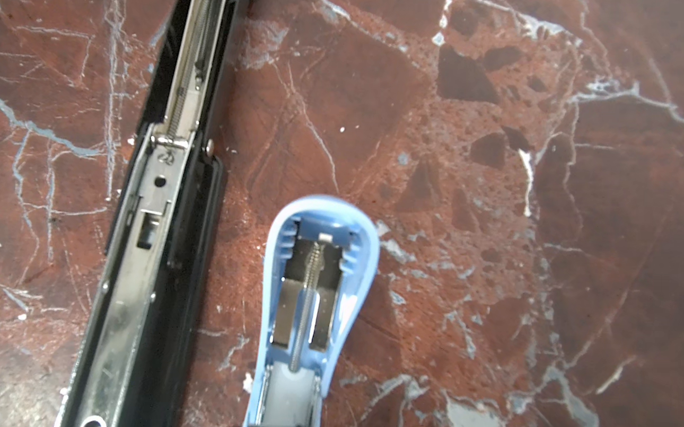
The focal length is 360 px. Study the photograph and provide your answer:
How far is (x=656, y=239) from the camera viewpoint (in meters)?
0.17

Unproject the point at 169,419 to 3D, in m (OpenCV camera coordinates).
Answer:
(-0.057, 0.064, 0.106)

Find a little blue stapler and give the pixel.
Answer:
(313,299)

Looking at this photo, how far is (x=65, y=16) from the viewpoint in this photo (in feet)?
0.48

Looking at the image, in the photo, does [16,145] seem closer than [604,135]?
Yes

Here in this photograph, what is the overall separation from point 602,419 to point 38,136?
9.22 inches

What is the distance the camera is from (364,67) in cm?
16.8

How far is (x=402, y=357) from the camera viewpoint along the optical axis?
0.13 metres

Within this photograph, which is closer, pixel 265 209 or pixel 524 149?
pixel 265 209

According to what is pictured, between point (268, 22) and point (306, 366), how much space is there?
0.459ft

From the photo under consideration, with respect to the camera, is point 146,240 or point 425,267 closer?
point 146,240

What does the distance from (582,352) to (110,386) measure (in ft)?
0.53

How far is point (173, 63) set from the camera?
0.396 ft

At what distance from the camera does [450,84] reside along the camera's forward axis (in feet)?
0.57

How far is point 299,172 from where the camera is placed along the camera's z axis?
14.7 centimetres

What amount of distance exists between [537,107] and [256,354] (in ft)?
0.50

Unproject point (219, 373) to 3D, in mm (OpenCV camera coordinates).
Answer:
(-43, 53, 118)

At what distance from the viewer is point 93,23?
0.15m
